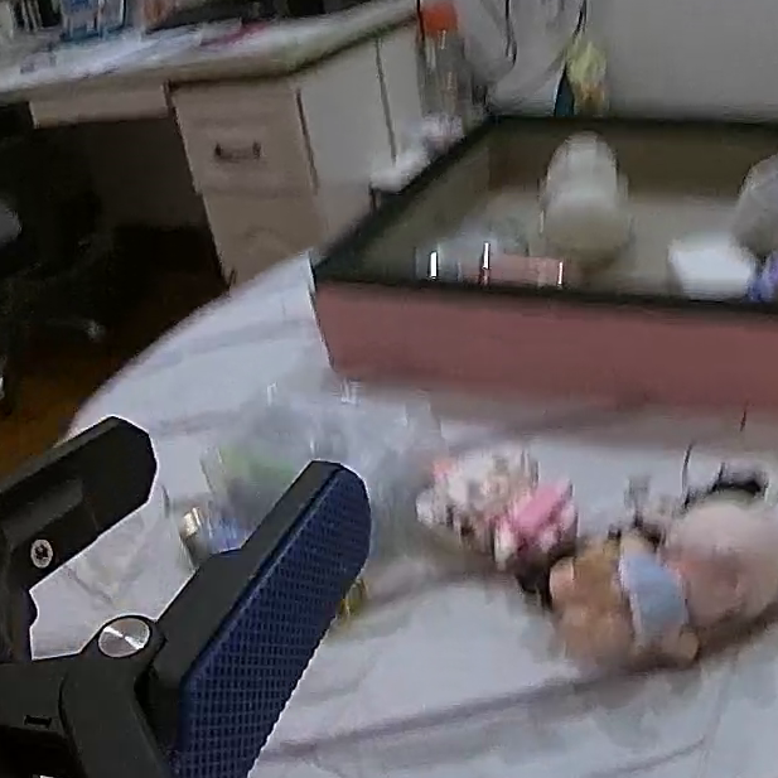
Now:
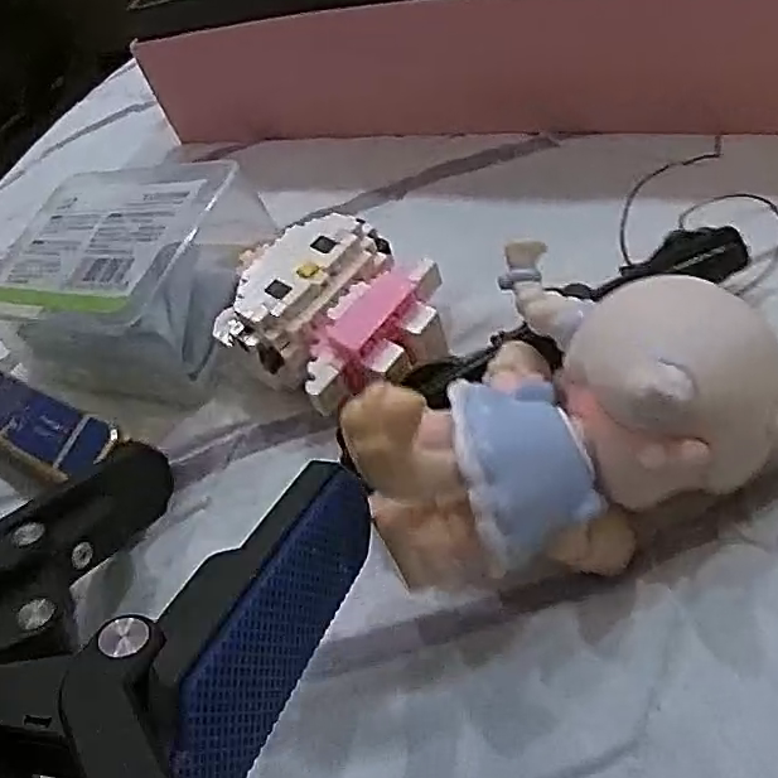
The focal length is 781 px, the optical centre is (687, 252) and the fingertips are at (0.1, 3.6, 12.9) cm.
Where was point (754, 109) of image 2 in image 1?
[766, 394]
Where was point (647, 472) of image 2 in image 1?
[716, 599]
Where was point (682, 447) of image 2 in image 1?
[736, 585]
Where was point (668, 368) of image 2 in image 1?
[734, 540]
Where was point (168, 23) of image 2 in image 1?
[346, 294]
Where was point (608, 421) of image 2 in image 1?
[695, 570]
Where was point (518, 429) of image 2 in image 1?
[650, 571]
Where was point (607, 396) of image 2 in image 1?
[695, 557]
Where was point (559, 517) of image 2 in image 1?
[668, 621]
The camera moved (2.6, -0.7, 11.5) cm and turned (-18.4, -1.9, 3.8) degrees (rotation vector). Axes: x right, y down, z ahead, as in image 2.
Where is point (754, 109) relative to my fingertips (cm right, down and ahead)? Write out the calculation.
Match in image 1: (766, 394)
Lens distortion: small
Without the rotation = (766, 394) rotated by (18.4, 1.9, -3.8) degrees = (793, 135)
Disparity in x = 793 − 754 = 39 px
Pixels from centre = 793 − 687 = 106 px
Depth = (focal length × move right − pixels from centre × move ahead) ÷ disparity = (781 × 2.6 − 106 × 11.5) ÷ 39 = (2030.6 − 1219) ÷ 39 = 811.6 ÷ 39 = 20.8 cm
Right of the camera = (x − centre x) × depth ÷ focal length = (754 − 687) × 20.8 ÷ 781 = 1.8 cm
Down from the camera = (y − centre y) × depth ÷ focal length = (109 − 252) × 20.8 ÷ 781 = -3.8 cm
Offset = (right, down, depth) − fingertips = (1.8, -3.8, 20.8) − (0.1, 3.6, 12.9) = (1.7, -7.4, 7.9) cm
Would closing now pinch that exact spot? no
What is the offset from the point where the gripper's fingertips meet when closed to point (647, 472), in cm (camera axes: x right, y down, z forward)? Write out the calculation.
Match in image 1: (716, 599)
Lens distortion: too large to triangulate
Depth ≈ 11.7 cm
Right of the camera = (x − centre x) × depth ÷ focal length = (647 − 687) × 11.7 ÷ 781 = -0.6 cm
Down from the camera = (y − centre y) × depth ÷ focal length = (472 − 252) × 11.7 ÷ 781 = 3.3 cm
Offset = (right, down, depth) − fingertips = (-0.6, 3.3, 11.7) − (0.1, 3.6, 12.9) = (-0.7, -0.3, -1.2) cm
Would closing now pinch that exact spot? yes
